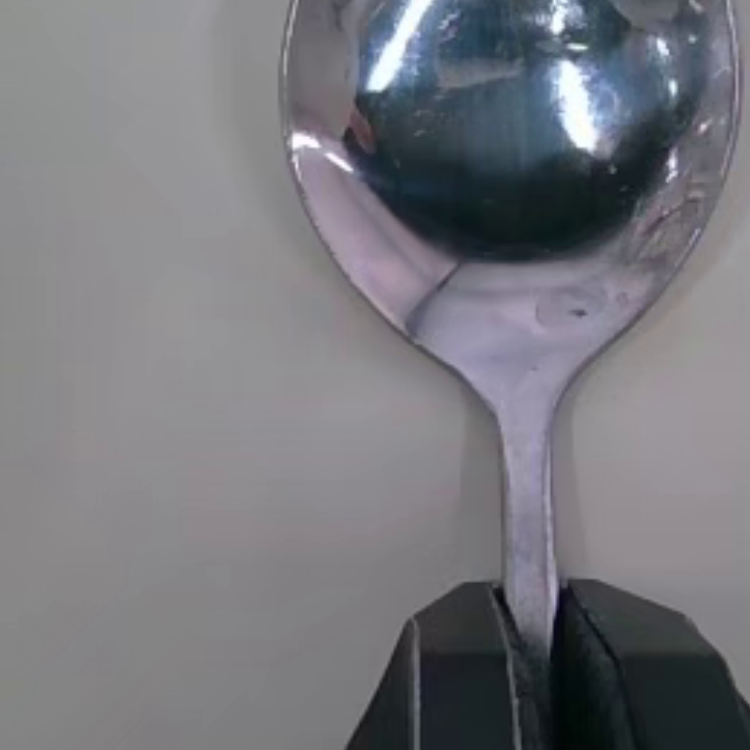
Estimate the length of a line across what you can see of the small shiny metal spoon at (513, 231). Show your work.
Real size: about 3.7 cm
Edges: (289, 148), (663, 287)
Apparent size = sqrt((663 - 289)^2 + (287 - 148)^2) = 399 px
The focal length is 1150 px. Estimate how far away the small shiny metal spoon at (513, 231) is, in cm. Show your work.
Distance from the camera = focal length * real size / apparent size = 1150 * 3.7 / 399 = 10.7 cm
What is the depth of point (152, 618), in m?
0.105
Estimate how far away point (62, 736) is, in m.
0.103
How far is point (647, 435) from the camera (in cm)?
10.6
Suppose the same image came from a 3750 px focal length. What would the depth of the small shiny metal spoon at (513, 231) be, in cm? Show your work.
Distance from the camera = focal length * real size / apparent size = 3750 * 3.7 / 399 = 34.8 cm
